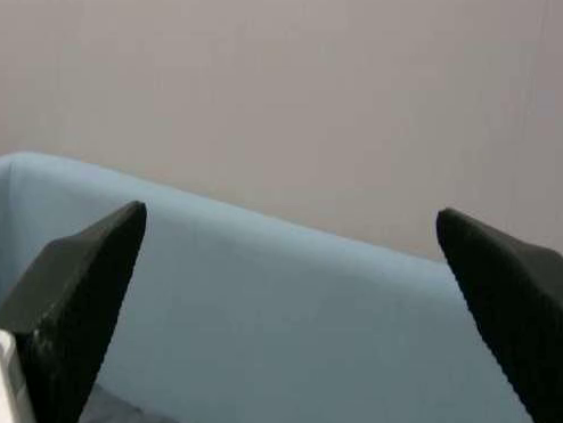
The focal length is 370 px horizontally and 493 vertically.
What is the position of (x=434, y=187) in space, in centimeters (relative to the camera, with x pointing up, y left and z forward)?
(3.6, -30.9, 76.2)

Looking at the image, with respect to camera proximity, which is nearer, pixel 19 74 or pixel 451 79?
pixel 451 79

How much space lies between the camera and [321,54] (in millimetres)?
802

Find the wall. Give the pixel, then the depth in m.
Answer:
(276, 57), 0.831 m

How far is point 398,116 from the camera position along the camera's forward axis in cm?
77.1

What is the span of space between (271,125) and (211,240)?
24.2 centimetres

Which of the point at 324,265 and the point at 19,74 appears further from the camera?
the point at 19,74

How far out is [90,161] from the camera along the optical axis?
1002 mm

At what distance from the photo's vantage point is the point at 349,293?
2.255ft

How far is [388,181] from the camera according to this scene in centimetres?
78.6

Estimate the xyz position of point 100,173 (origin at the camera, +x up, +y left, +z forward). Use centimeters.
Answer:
(6.9, 44.1, 87.5)

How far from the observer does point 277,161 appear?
849mm

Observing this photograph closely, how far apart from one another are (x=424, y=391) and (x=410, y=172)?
31.9 centimetres

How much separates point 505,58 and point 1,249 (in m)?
1.194

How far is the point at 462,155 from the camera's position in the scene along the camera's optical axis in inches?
29.34

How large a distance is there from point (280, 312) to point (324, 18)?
1.545 feet

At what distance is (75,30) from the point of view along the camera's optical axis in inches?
38.61
